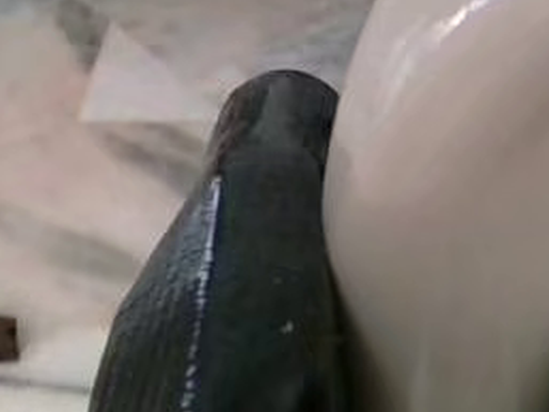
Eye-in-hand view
Input: Less than 20 cm between the lens and point (359, 357)?
Output: yes
Input: Less than 230 cm between the lens and point (48, 118)?
Output: yes
Input: Less than 230 cm between the lens and point (82, 206)?
Output: yes
Input: Less than 50 cm between the lens and point (37, 304)?
Output: no
